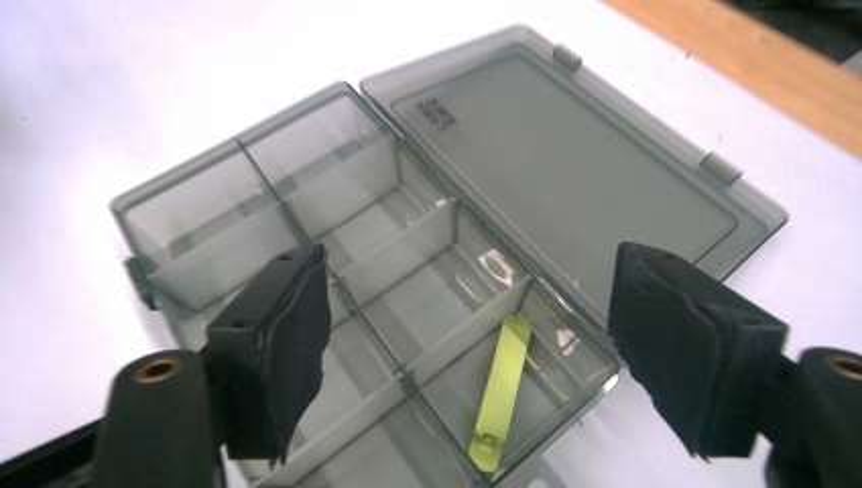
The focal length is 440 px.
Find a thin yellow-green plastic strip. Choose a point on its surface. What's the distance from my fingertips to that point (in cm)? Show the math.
Where the fingertips would meet: at (465, 269), depth ≈ 11.2 cm
Thin yellow-green plastic strip: at (501, 391), depth ≈ 18.7 cm
Ahead = object depth - fingertip depth = 18.7 - 11.2 = 7.5 cm
Right of the fingertips ≈ 2.1 cm
Down from the fingertips ≈ 5.6 cm
Distance = √(ahead² + right² + down²) = √(7.5² + 2.1² + 5.6²) = 9.6 cm
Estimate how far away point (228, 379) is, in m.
0.066
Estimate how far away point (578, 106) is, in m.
0.272
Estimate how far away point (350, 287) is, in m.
0.195
